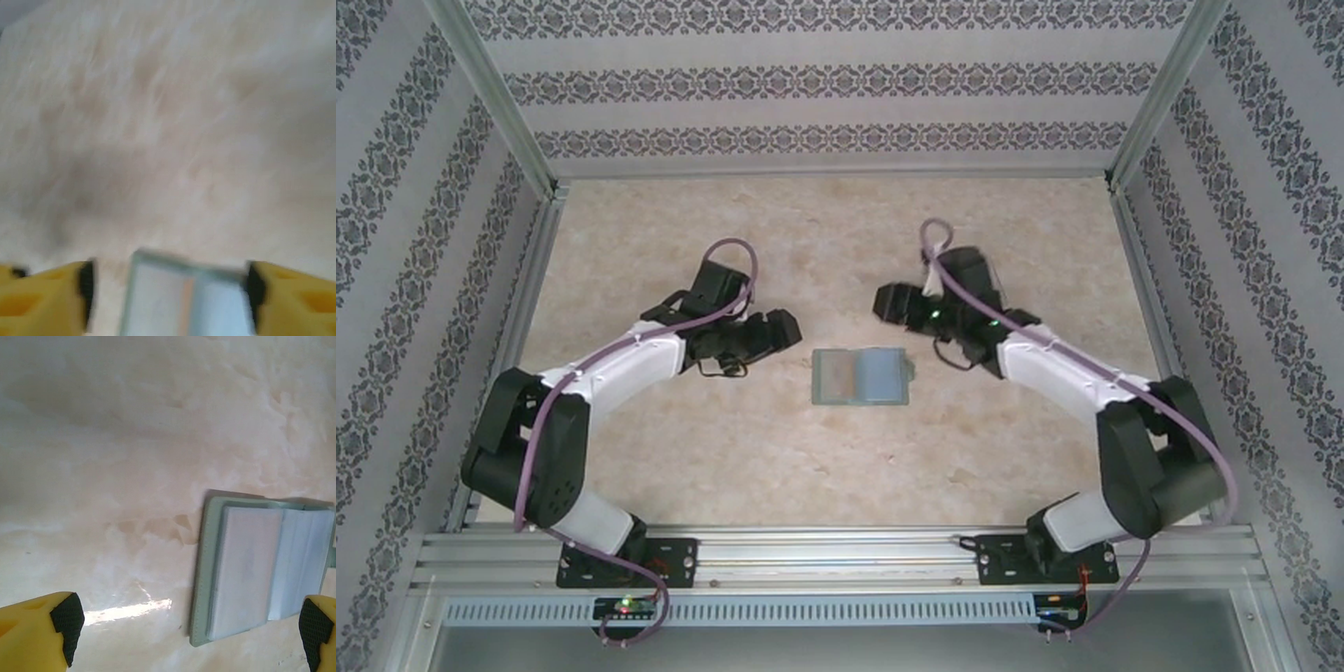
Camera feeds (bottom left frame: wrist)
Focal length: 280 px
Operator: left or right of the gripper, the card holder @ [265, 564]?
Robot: Right.
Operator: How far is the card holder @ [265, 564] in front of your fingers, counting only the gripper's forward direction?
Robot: 10.2 centimeters.
